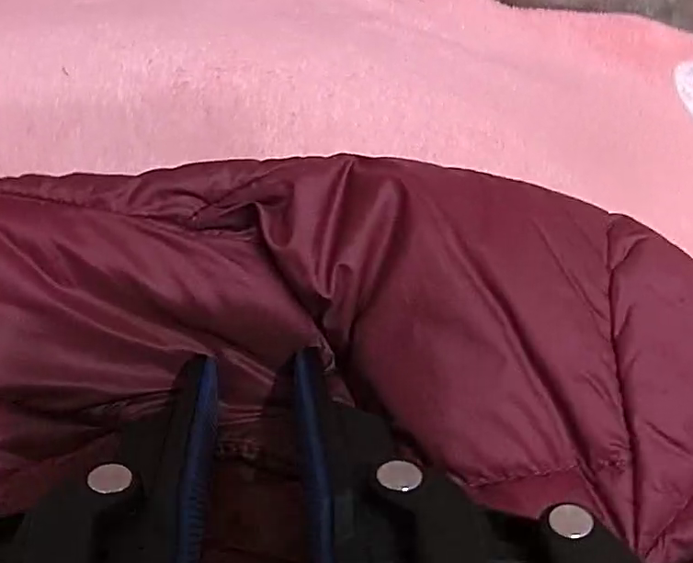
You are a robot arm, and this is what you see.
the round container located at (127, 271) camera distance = Not in frame
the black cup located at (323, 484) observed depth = Not in the image
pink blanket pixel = (255, 70)
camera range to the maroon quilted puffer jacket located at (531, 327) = 11.2cm
